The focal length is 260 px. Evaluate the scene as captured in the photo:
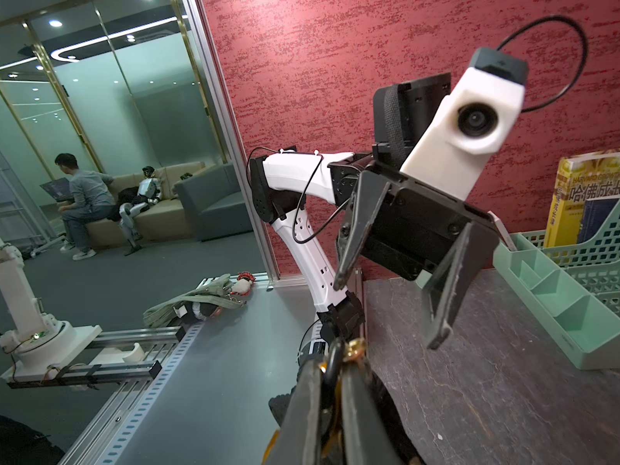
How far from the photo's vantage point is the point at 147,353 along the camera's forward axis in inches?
29.27

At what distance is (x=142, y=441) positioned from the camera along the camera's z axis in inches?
21.20

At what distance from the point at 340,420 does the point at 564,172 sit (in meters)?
0.792

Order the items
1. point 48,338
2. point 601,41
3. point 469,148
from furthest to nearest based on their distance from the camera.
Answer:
point 48,338, point 601,41, point 469,148

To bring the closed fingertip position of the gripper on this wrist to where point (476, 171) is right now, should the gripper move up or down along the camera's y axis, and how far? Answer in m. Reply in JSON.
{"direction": "up", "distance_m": 0.089}

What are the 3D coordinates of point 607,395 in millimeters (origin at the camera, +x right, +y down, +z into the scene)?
(497, 253, 403)

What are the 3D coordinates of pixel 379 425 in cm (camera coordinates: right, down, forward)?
(1.8, 4.5, 6.4)

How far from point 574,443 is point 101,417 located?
88.2cm

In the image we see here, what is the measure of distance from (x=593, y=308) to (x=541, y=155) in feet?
1.196

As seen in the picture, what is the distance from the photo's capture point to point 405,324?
2.043ft

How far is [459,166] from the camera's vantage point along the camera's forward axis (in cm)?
17.2

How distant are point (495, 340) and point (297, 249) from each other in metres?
0.459

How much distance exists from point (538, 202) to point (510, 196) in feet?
0.262

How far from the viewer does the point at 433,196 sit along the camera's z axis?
0.576 ft

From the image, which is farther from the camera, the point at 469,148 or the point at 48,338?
the point at 48,338

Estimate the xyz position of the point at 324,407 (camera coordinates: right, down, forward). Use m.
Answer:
(0.005, 0.050, 0.080)

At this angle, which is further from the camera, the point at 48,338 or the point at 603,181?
the point at 48,338

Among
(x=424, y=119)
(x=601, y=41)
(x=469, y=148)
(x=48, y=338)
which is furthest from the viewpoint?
(x=48, y=338)

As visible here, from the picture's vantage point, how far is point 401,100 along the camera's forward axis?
232mm

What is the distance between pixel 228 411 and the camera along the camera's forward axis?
1.793ft

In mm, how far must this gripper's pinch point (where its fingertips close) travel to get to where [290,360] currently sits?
568

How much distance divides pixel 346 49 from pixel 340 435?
2.315 ft

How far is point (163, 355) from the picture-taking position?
0.722 metres

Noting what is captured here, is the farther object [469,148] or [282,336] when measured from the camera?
[282,336]

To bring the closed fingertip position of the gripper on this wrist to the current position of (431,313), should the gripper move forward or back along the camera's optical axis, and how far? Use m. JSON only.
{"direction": "forward", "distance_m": 0.056}

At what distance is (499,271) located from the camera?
688 mm

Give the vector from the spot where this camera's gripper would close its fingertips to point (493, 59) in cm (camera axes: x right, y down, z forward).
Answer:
(8.2, -12.8, 2.4)
